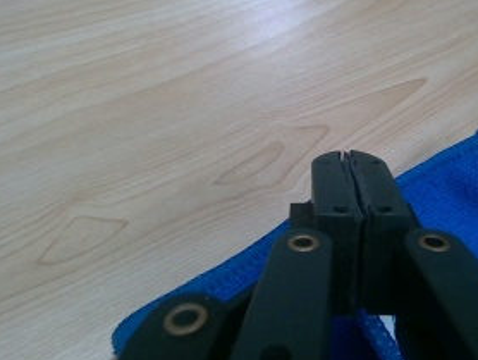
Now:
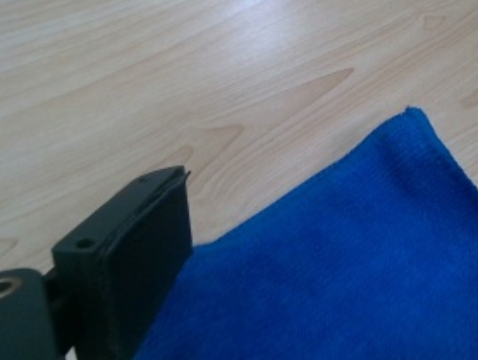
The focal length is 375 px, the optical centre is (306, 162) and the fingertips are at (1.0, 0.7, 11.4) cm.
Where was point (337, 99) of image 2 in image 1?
[414, 107]
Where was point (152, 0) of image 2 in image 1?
[232, 0]
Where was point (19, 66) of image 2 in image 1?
[113, 55]
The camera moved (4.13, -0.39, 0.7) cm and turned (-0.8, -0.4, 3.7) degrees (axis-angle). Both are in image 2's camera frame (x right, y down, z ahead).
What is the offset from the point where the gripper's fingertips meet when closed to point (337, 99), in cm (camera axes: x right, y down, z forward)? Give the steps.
Same point in image 1: (414, 107)
Lens distortion: small
With the camera's turn undone = (414, 107) rotated by (0.8, 0.4, -3.7) degrees = (413, 95)
Parallax in x = 413 - 337 = 76 px
Pixels from centre = 413 - 306 = 107 px
Depth = (focal length · move right - pixels from centre · move ahead) / parallax = (375 · 4.13 - 107 · 0.7) / 76 = (1548.75 - 74.9) / 76 = 1473.85 / 76 = 19.4 cm
Right of the camera = (x - centre x) · depth / focal length = (337 - 306) · 19.4 / 375 = 1.6 cm
Down from the camera = (y - centre y) · depth / focal length = (99 - 162) · 19.4 / 375 = -3.3 cm
From the fingertips = (right, down, depth) - fingertips = (1.6, -3.3, 19.4) - (1.0, 0.7, 11.4) = (0.6, -4.0, 8.0) cm
Between the fingers? no
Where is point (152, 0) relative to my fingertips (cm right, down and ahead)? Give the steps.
Same point in image 1: (232, 0)
Lens distortion: small
With the camera's turn undone = (232, 0) rotated by (0.8, 0.4, -3.7) degrees = (224, -1)
Parallax in x = 224 - 152 = 72 px
Pixels from centre = 224 - 306 = -82 px
Depth = (focal length · move right - pixels from centre · move ahead) / parallax = (375 · 4.13 - (-82) · 0.7) / 72 = (1548.75 - (-57.4)) / 72 = 1606.15 / 72 = 22.3 cm
Right of the camera = (x - centre x) · depth / focal length = (152 - 306) · 22.3 / 375 = -9.2 cm
Down from the camera = (y - centre y) · depth / focal length = (0 - 162) · 22.3 / 375 = -9.6 cm
From the fingertips = (right, down, depth) - fingertips = (-9.2, -9.6, 22.3) - (1.0, 0.7, 11.4) = (-10.2, -10.3, 10.9) cm
Between the fingers? no
